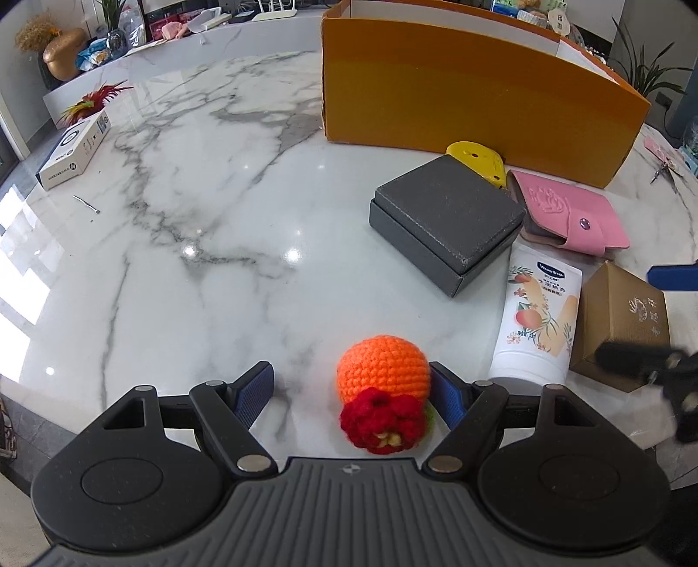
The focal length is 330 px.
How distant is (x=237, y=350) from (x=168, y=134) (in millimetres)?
286

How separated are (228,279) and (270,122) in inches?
7.56

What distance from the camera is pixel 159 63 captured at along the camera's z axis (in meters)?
1.121

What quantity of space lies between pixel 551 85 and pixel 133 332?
13.82 inches

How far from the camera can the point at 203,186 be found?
24.2 centimetres

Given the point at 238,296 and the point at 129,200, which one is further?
the point at 129,200

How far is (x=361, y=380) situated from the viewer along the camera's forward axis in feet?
0.385

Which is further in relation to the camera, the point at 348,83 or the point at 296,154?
the point at 296,154

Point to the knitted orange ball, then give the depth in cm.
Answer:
(383, 365), 11.8 cm

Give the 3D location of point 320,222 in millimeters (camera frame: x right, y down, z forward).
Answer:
(-20, -47, 218)

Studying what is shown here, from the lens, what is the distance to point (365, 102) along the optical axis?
22.8 centimetres

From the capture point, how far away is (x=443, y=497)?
51 mm

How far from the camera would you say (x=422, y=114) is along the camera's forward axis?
0.232 meters

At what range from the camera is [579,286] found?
175mm

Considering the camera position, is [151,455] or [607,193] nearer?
[151,455]

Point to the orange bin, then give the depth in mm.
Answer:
(471, 94), 207 mm

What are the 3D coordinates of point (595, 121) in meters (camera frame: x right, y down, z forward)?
(0.215, -0.149, 0.195)

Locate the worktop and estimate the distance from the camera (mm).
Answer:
(196,244), 208 mm

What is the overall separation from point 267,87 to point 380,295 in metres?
0.328

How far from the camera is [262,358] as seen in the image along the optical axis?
0.167m
